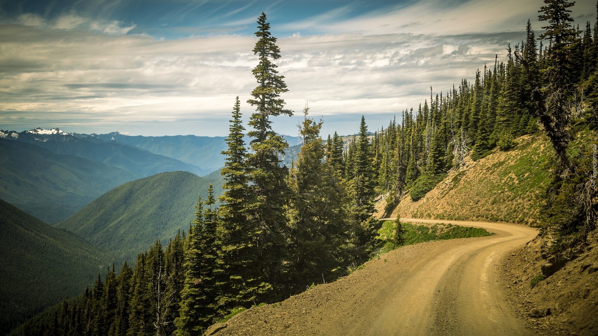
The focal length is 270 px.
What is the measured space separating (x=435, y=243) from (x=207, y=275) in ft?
67.3

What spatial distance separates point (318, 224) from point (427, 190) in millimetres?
37858

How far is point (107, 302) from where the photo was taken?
6712 centimetres

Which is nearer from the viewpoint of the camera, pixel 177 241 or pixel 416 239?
pixel 416 239

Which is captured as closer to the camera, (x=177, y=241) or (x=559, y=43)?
(x=559, y=43)

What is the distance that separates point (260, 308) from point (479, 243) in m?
18.5

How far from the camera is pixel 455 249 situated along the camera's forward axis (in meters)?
19.3

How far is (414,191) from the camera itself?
56.4 meters

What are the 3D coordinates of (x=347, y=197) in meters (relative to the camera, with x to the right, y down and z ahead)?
(4.98, 3.06, 27.36)

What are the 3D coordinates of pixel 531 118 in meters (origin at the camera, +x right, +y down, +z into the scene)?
(38.63, -8.16, 44.00)

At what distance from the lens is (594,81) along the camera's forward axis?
1569 cm

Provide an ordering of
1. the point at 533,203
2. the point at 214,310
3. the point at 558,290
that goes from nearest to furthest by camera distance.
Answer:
the point at 558,290, the point at 214,310, the point at 533,203

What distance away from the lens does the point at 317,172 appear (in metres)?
24.0

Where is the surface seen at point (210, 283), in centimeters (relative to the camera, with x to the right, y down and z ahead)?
(-842, 1096, 2511)

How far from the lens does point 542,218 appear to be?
11859mm

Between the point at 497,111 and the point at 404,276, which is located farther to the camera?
the point at 497,111

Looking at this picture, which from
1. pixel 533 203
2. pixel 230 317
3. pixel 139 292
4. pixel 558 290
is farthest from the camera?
pixel 139 292

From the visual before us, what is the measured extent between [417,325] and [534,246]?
1024 centimetres

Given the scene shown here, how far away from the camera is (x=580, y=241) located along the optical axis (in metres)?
10.4

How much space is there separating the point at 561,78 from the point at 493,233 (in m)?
17.7

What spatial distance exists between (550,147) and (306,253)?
113ft

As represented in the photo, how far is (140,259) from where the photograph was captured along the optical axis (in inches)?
2815

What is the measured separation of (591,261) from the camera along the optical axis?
28.9ft
